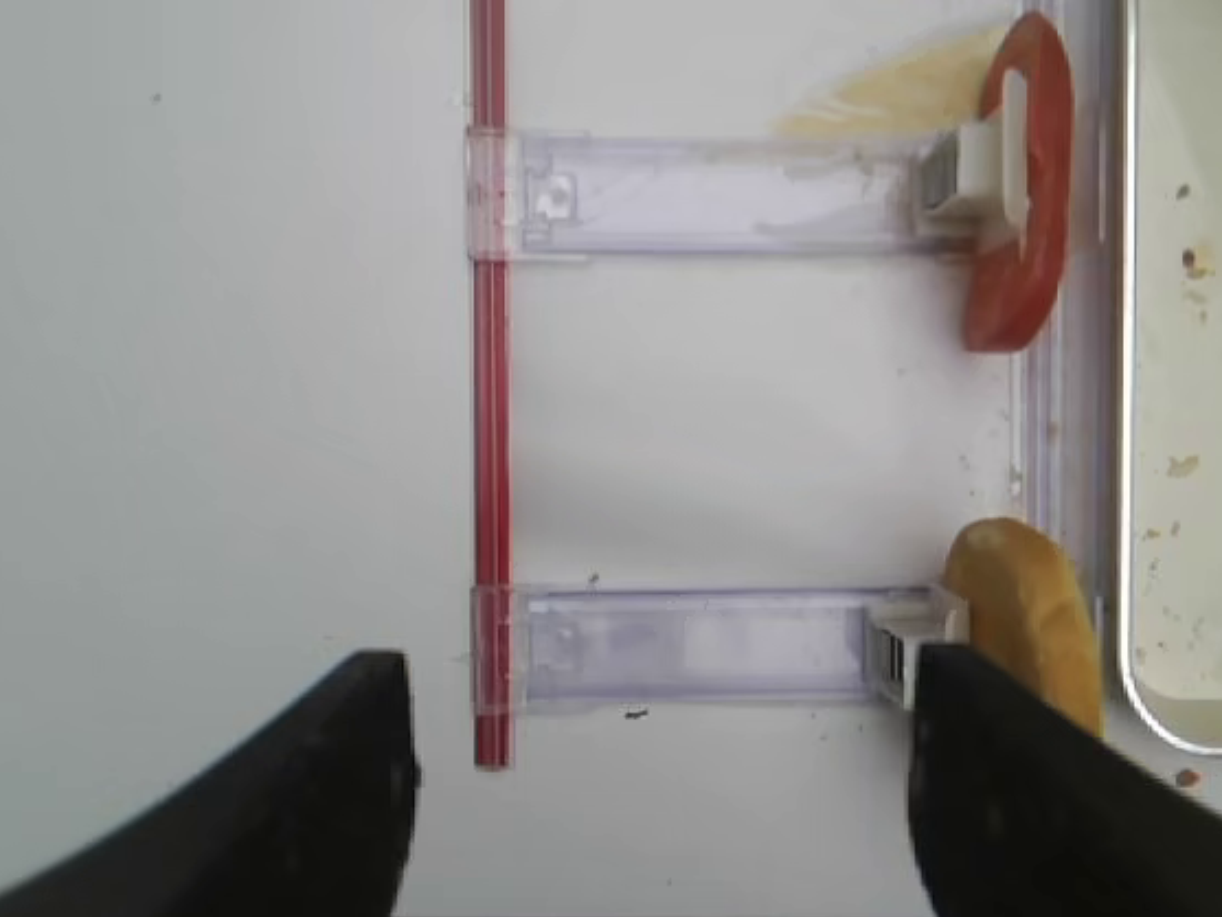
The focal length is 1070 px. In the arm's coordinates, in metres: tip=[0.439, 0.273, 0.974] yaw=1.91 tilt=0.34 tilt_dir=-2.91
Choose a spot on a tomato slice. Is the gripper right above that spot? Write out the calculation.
Tomato slice: at (1016, 275)
Where the gripper would land: (629, 545)
Offset right in the image ≈ 0.100 m
Offset up in the image ≈ 0.074 m
Image right, in the arm's axes = (cos(yaw), sin(yaw)) = (cos(1.91), sin(1.91)) = (-0.333, 0.943)
Image up, in the arm's axes = (-sin(yaw), cos(yaw)) = (-0.943, -0.333)
Move = offset right × image right + offset up × image up = 0.100 × (-0.333, 0.943) + 0.074 × (-0.943, -0.333) = (-0.103, 0.070) m
Target = tip + move = (0.439, 0.273) + (-0.103, 0.070) = (0.336, 0.343) m
Length of the move = √((-0.103)² + 0.070²) = 0.125 m
Lined up (within 0.02 m)? 0.125 ≥ 0.02, so no
